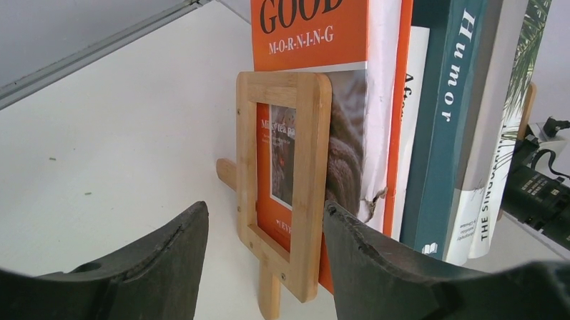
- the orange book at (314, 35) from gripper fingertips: 15.3 centimetres
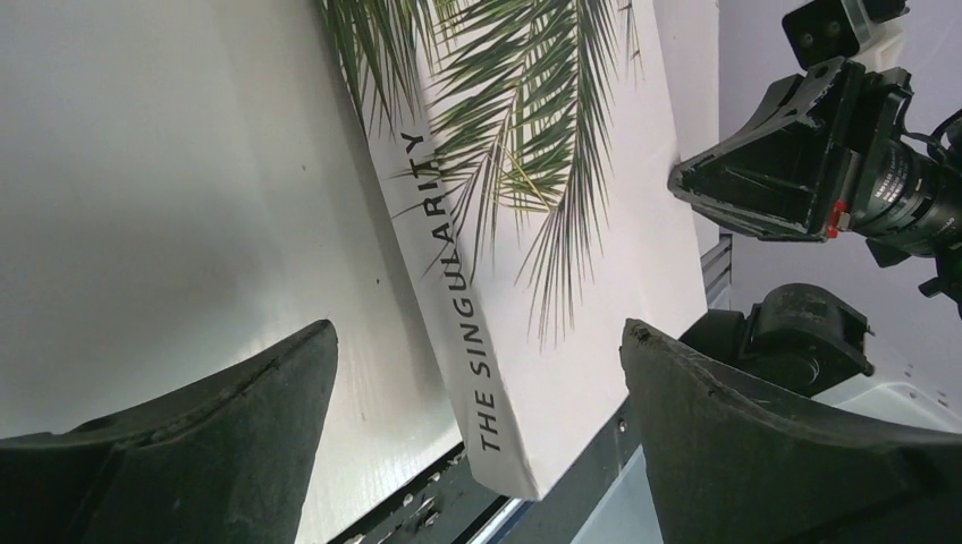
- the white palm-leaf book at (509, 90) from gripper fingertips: 8.7 centimetres
